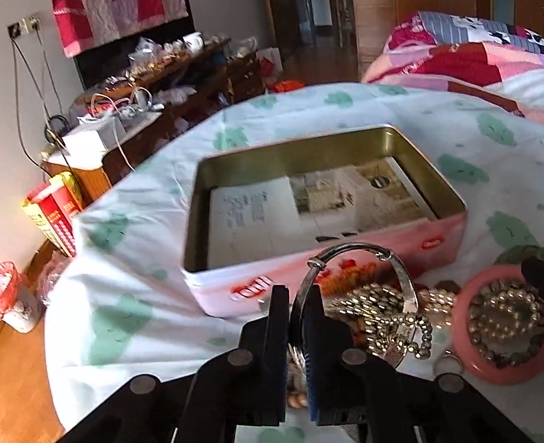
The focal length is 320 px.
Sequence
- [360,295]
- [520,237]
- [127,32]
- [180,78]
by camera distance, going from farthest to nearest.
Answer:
[180,78] → [127,32] → [520,237] → [360,295]

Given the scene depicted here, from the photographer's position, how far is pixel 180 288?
0.235 metres

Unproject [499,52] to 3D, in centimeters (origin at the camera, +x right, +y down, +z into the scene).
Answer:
(62.5, -46.8, 61.2)

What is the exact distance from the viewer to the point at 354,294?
0.597ft

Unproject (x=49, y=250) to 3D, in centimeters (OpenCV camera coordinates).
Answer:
(-102.8, 14.0, 118.4)

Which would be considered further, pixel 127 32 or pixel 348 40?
pixel 348 40

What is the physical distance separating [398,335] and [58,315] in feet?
0.896

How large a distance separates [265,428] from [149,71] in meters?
1.434

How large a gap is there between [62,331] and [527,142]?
0.543m

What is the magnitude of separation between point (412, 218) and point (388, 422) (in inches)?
8.81

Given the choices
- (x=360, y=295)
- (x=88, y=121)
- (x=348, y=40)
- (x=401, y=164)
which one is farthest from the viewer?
(x=348, y=40)

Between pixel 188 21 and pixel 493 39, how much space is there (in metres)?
1.672

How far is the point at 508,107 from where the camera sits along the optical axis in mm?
466

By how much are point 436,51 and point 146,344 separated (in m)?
0.996

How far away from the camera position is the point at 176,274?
9.69 inches

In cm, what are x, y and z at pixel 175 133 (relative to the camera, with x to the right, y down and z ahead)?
(-45.5, -40.6, 139.5)

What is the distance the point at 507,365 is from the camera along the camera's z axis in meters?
0.127

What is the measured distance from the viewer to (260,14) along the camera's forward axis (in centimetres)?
262.4

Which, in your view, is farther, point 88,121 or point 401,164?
point 88,121

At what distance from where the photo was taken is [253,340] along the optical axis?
8.8 centimetres

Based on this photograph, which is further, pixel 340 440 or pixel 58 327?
pixel 58 327

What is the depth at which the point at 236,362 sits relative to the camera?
0.072 m

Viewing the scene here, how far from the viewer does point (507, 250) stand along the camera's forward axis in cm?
18.6
